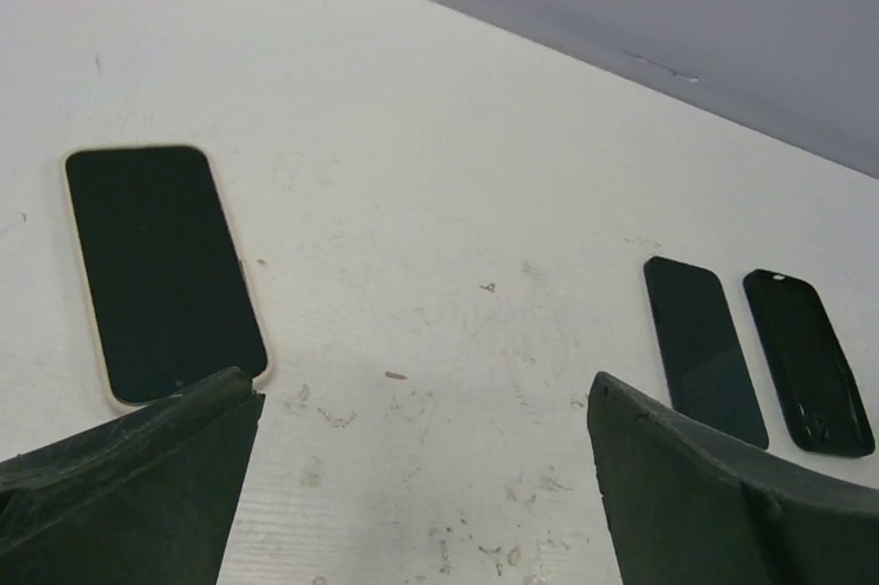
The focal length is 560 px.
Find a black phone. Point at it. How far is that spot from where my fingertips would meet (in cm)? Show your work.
Where the fingertips would meet: pixel (417, 380), depth ~ 14.9 cm
Black phone: pixel (807, 360), depth ~ 43.5 cm
Forward = object depth - fingertip depth = 43.5 - 14.9 = 28.6 cm
Right of the fingertips ~ 29.6 cm
Down from the fingertips ~ 1.8 cm
Total distance = sqrt(forward**2 + right**2 + down**2) = sqrt(28.6**2 + 29.6**2 + 1.8**2) = 41.2 cm
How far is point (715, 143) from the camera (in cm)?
54.9
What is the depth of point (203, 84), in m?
0.355
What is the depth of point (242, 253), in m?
0.310
